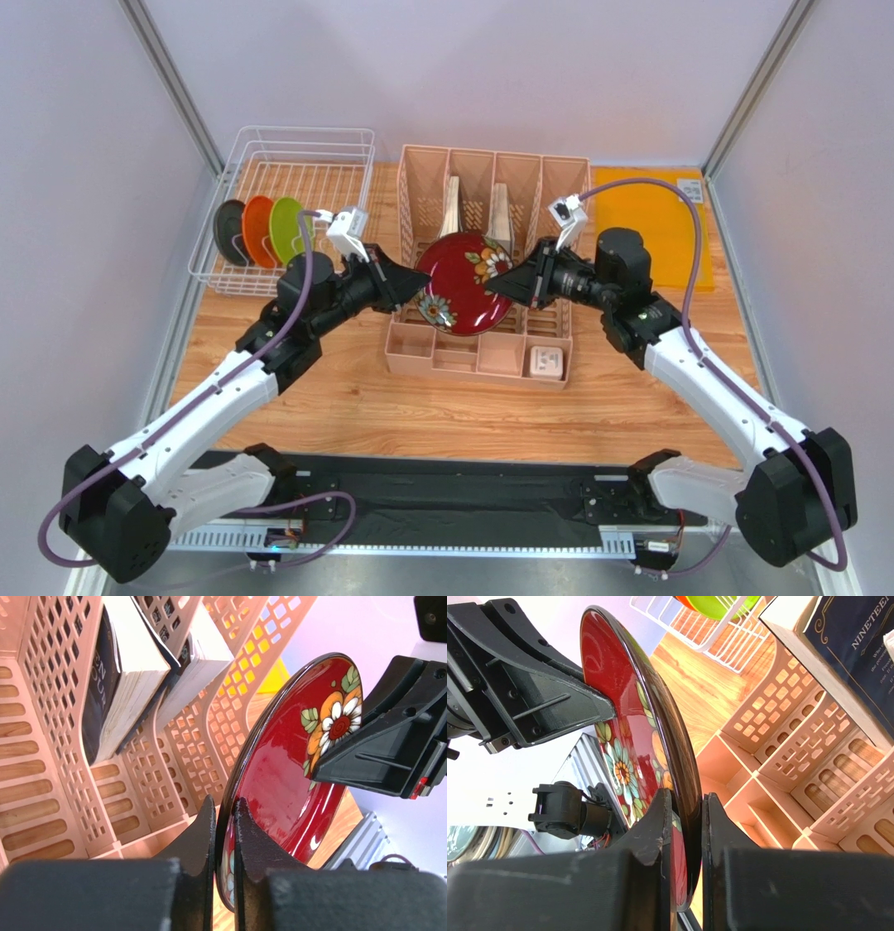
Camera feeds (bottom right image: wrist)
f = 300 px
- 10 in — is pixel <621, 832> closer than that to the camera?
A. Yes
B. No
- B
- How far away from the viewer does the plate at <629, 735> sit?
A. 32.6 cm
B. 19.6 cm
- B
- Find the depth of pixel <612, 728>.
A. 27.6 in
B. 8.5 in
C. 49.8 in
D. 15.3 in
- B
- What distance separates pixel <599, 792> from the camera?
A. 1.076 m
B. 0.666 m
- B
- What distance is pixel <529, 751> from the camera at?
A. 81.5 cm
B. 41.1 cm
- A
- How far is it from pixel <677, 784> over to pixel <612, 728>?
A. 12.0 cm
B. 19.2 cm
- A
